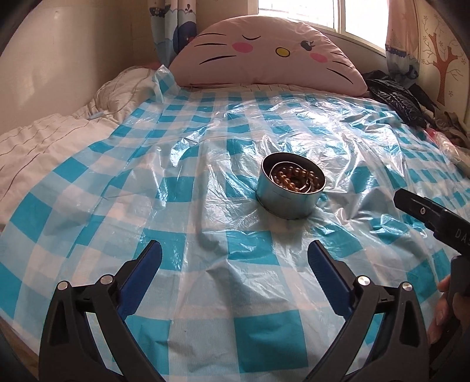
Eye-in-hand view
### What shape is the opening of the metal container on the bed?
The opening of the metal container is round.

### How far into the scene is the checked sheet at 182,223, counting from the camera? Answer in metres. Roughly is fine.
0.23 metres.

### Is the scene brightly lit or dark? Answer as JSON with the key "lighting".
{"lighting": "bright"}

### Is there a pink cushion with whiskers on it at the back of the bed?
Yes, there is a pink cushion with whiskers at the back of the bed.

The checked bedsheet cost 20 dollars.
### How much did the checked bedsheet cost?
The checked bedsheet cost 20 dollars.

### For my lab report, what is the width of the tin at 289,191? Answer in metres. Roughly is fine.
0.09 metres.

